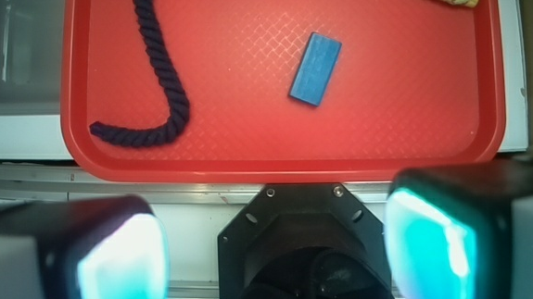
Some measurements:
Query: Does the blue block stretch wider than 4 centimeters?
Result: No
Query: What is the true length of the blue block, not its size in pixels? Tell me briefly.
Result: 6.0 centimeters, roughly.
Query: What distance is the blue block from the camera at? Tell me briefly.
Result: It's 27.2 centimeters away.
